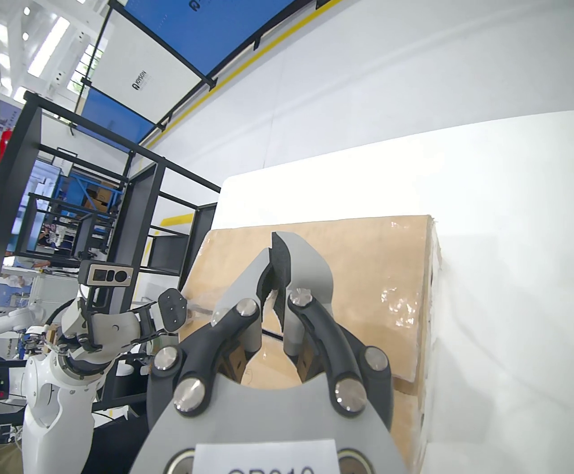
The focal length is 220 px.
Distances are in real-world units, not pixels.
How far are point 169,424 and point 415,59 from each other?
1580mm

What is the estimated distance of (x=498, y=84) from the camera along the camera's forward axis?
0.786 metres

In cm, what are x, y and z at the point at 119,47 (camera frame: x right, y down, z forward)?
(-175.6, -204.2, 214.0)

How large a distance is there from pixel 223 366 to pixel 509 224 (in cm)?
34.8

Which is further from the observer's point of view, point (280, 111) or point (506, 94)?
point (280, 111)

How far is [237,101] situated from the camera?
2098 millimetres

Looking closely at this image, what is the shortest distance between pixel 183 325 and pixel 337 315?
22.1 cm

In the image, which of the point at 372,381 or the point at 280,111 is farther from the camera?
the point at 280,111

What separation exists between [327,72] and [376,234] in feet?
5.582

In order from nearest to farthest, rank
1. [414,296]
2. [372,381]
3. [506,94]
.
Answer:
[372,381], [414,296], [506,94]

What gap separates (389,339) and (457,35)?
153.7cm

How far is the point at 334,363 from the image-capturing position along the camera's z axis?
0.065m

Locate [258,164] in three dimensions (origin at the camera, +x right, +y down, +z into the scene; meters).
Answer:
(-0.174, -0.534, 1.636)

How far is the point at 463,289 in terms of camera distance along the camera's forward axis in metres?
0.262

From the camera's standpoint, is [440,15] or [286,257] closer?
[286,257]

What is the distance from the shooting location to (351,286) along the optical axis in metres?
0.181

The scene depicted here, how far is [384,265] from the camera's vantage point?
0.563 ft

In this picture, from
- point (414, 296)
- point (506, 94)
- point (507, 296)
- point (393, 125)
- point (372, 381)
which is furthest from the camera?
point (393, 125)

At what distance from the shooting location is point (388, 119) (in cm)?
107.9

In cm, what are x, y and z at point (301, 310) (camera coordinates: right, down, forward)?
(0.7, 2.8, 8.1)

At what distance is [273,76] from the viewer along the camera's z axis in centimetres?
182.5

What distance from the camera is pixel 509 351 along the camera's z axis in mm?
221

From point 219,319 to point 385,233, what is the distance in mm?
152
